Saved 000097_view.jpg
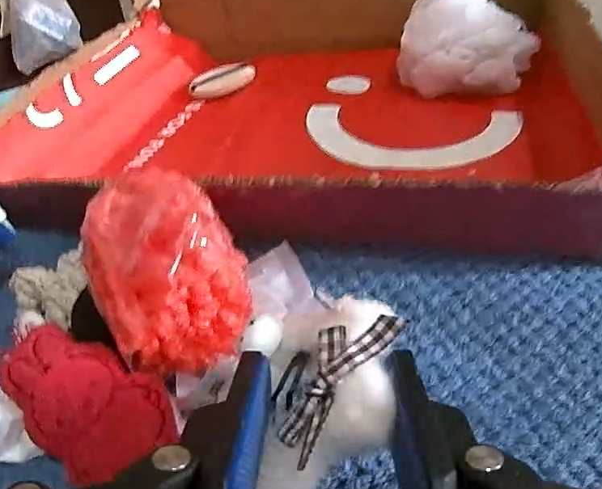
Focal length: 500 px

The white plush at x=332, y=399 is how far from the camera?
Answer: Approx. 4.4 in.
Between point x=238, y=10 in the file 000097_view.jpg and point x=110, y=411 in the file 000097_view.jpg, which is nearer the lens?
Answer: Point x=110, y=411 in the file 000097_view.jpg.
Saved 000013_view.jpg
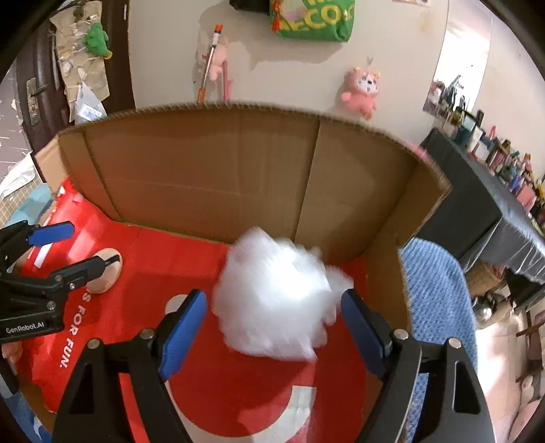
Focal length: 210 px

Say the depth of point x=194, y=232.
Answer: Approx. 7.9 in.
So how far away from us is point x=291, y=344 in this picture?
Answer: Approx. 4.2 in.
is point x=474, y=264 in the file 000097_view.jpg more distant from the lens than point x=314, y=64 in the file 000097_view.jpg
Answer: No.
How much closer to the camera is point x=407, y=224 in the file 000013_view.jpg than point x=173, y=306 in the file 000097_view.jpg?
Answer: 1.0 in.
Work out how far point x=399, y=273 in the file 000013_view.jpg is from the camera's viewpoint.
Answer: Approx. 4.5 in.
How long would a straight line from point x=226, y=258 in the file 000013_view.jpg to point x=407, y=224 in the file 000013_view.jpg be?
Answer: Approx. 6.2 in.
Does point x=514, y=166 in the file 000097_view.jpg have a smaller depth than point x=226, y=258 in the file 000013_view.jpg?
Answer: No.
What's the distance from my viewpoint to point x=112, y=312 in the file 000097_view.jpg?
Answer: Approx. 5.8 in.
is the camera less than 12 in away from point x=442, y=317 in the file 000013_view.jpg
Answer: Yes.
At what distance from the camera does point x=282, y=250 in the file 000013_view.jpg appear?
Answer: Approx. 5.2 in.
